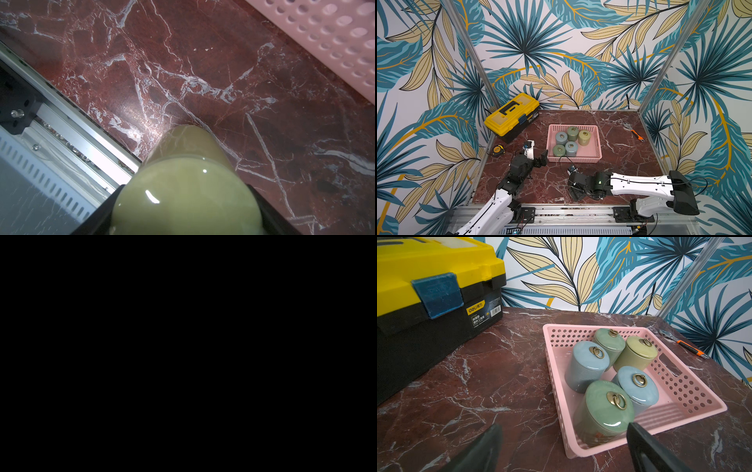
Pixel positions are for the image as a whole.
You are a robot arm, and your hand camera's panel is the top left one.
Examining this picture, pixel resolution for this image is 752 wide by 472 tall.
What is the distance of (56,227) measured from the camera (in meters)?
0.21

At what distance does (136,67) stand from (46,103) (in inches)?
6.02

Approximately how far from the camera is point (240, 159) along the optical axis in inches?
7.04

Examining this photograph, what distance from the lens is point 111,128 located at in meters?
0.19

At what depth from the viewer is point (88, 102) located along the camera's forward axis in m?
0.20

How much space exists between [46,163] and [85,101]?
0.11 m

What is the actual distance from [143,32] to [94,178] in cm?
21.0

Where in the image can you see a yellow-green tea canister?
(187, 146)

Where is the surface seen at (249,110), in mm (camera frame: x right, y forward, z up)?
(85, 173, 7)

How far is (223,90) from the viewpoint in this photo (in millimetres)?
175

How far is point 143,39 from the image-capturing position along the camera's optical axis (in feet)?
0.59

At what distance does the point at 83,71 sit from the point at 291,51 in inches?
11.14

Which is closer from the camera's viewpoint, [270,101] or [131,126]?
[270,101]

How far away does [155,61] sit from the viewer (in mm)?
180

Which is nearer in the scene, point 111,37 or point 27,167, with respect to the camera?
point 111,37

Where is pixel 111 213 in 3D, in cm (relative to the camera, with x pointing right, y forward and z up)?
(-3.8, 6.9, -4.8)

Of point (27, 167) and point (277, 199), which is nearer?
point (277, 199)

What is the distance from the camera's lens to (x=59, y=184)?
7.99 inches
